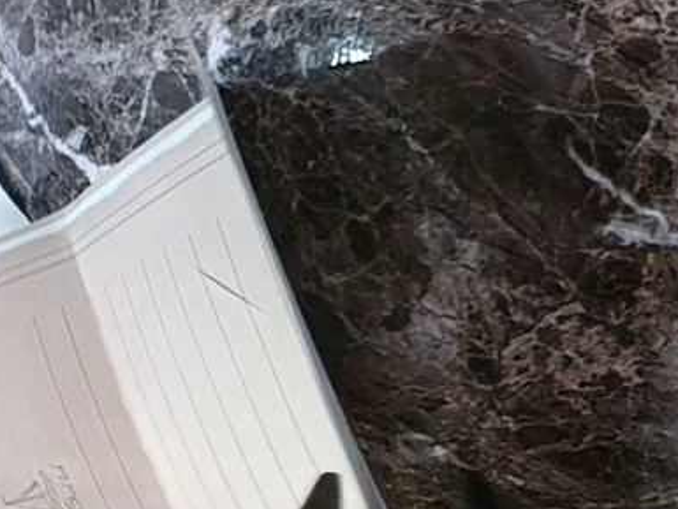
8 cm — is the spot at (224, 69) closer than that to the camera? True or false?

false

Depth of the spot at (92, 383) from the viewer?

Estimated at 19.2 cm.

What is the distance between the camera and the spot at (617, 492)?

It's about 11.8 cm away.

What is the range offset of the spot at (115, 455) behind the spot at (506, 73)?

6.9 cm more distance.

What distance is there between the spot at (617, 492) and the spot at (506, 73)?

Around 9.6 cm, point to point.

